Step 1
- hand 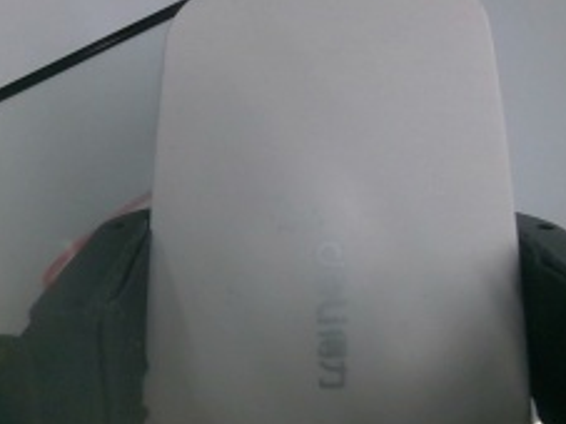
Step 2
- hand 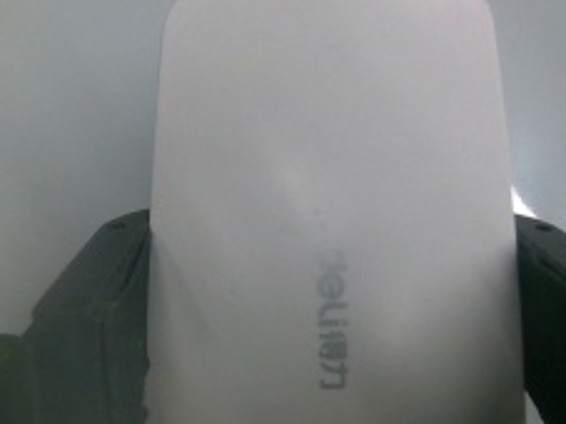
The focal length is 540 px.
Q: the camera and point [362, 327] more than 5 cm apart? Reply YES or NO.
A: YES
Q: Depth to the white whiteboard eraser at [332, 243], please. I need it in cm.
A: About 8.4 cm
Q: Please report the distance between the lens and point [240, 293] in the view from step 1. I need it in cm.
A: About 8.6 cm
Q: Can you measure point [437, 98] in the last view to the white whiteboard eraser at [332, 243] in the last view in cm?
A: About 3.0 cm
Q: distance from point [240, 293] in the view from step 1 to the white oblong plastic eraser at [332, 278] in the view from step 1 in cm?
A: About 1.5 cm
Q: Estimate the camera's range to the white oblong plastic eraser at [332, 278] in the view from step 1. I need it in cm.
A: About 8.5 cm
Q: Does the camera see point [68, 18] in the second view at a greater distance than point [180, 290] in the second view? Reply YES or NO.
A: YES
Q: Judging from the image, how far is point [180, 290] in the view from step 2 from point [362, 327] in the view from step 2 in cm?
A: About 2.9 cm
